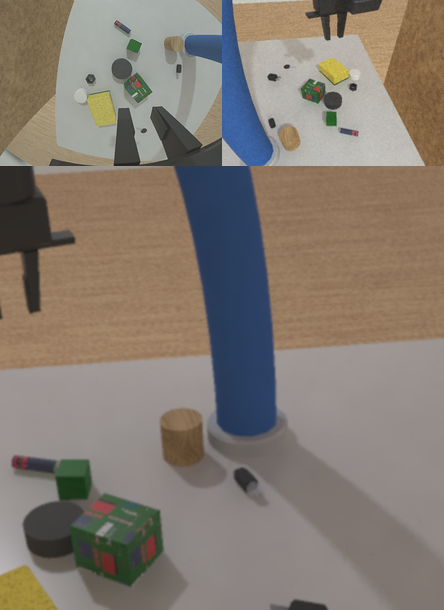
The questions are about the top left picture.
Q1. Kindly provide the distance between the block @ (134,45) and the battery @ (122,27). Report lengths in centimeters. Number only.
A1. 6.2

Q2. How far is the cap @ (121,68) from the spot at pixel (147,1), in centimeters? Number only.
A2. 22.8

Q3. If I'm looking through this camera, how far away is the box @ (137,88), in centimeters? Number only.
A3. 28.3

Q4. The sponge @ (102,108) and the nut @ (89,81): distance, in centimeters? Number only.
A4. 9.1

